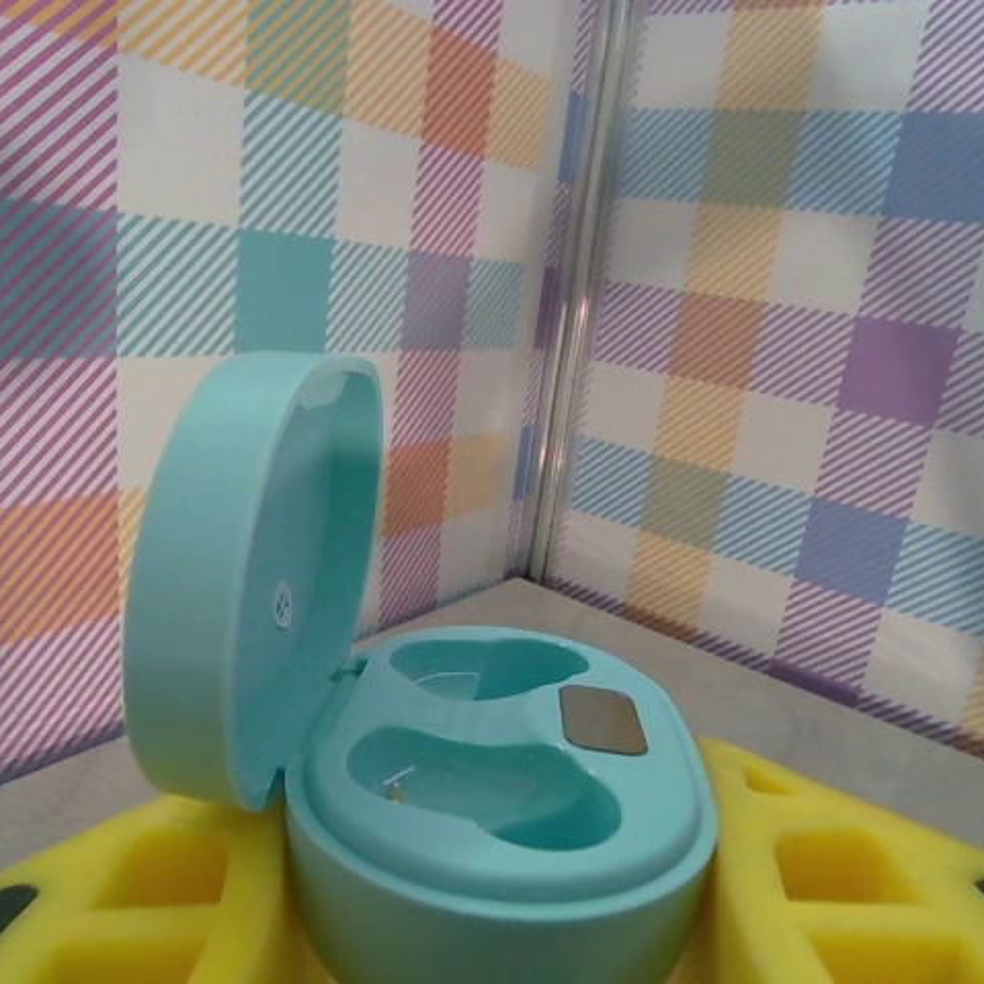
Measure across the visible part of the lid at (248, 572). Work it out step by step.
True size ≈ 3.7 cm
Edge pixels: (206, 797), (290, 352)
Size in the image = √((290 − 206)² + (797 − 352)²) = 453 px
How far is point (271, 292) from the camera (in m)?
0.59
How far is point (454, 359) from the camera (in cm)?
78.5
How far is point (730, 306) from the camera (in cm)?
81.4
